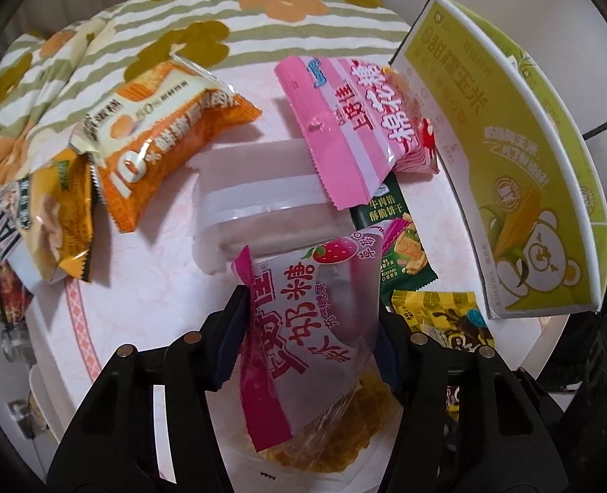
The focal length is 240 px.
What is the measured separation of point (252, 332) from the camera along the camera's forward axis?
107 mm

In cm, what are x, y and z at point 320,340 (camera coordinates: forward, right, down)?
(9.8, 0.7, 4.0)

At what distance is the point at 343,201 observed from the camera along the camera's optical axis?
131 millimetres

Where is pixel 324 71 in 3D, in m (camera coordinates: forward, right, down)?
(0.134, 0.014, -0.119)

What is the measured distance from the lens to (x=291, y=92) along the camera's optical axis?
0.145 meters

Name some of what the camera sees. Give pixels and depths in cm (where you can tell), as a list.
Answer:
- orange crinkled snack packet [165, 147]: 11.4 cm
- green-and-white cardboard box [516, 178]
- pale patterned counter [149, 273]: 13.9 cm
- frosted plastic tub [263, 202]: 13.0 cm
- pink-and-white strawberry candy bag [303, 328]: 10.0 cm

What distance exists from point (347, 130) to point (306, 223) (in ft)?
0.197

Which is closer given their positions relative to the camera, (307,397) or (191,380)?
(191,380)

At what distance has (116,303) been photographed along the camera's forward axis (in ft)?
0.421

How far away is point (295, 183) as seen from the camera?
0.447ft

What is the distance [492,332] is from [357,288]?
0.199 m

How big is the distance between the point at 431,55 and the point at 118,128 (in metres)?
0.265

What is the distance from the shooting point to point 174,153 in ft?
0.414

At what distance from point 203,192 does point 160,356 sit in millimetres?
97

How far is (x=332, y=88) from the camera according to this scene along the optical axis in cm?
13.2

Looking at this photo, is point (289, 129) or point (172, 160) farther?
point (289, 129)

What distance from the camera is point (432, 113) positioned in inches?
7.44

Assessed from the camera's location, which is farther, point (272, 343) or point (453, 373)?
point (272, 343)
